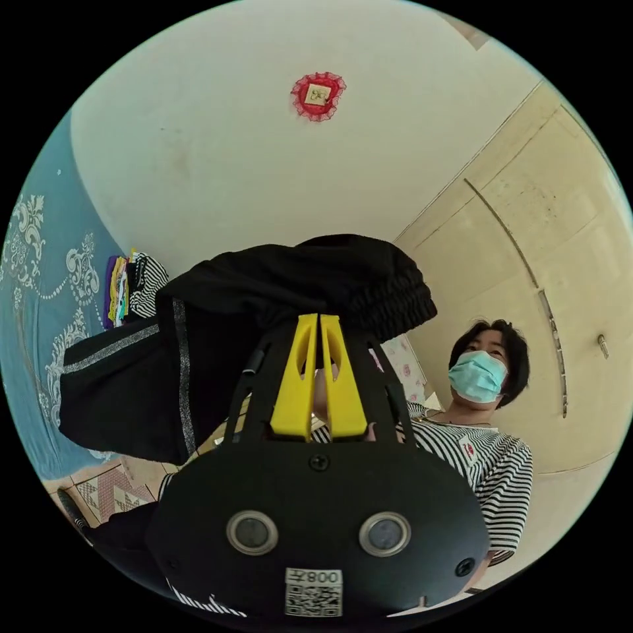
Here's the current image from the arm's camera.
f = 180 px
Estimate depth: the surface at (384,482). 4.2 centimetres
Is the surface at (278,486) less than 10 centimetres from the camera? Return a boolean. true
